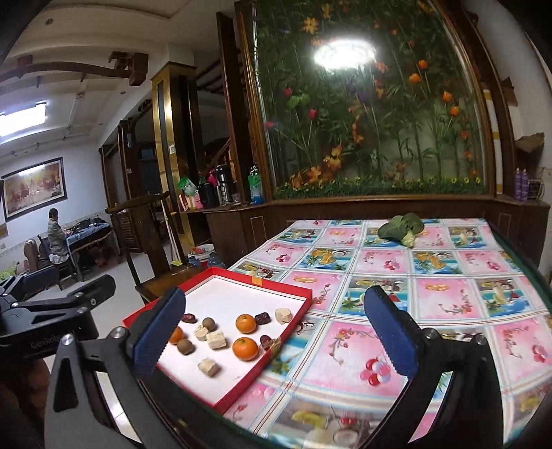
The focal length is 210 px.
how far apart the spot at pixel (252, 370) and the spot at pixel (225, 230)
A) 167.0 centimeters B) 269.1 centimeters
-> A) 167.0 centimeters
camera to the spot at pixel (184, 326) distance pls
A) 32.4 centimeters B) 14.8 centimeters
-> A) 32.4 centimeters
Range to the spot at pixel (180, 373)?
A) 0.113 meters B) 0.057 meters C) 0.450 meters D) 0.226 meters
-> D) 0.226 meters
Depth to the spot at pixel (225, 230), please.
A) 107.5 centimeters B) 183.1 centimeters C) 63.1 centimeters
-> B) 183.1 centimeters
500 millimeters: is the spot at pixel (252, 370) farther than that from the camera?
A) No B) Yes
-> A) No
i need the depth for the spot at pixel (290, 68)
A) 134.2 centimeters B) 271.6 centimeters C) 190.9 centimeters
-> A) 134.2 centimeters
